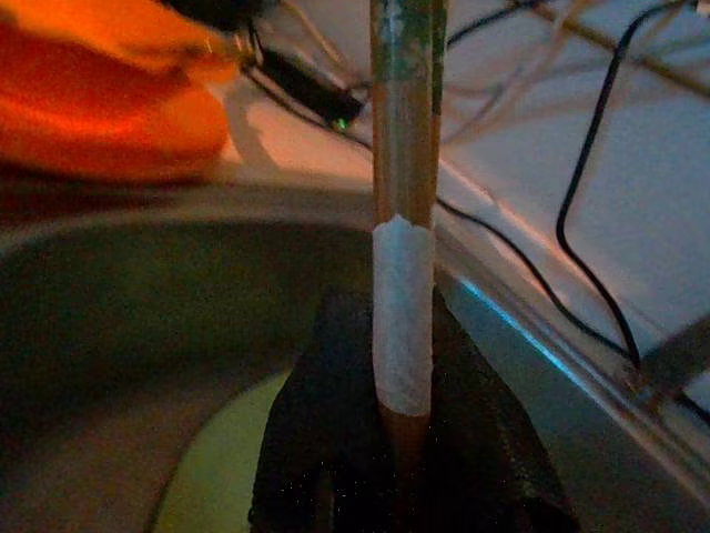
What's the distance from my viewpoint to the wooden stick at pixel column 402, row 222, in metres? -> around 0.057 m
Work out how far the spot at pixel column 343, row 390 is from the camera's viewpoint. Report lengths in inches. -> around 2.5 in
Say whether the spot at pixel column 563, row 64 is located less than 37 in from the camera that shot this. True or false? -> true
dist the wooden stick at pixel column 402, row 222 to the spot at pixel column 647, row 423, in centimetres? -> around 33.5 cm
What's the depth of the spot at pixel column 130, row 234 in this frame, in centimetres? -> around 23.4 cm
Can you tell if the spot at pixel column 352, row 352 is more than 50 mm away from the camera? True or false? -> true
